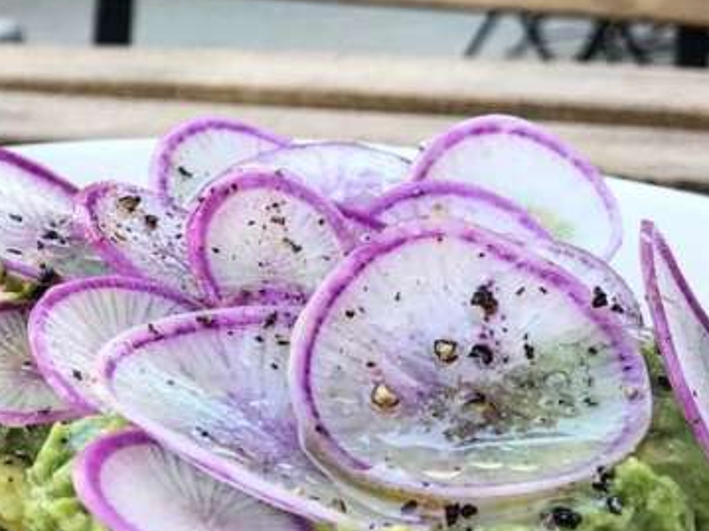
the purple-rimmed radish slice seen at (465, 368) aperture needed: 4.5 cm
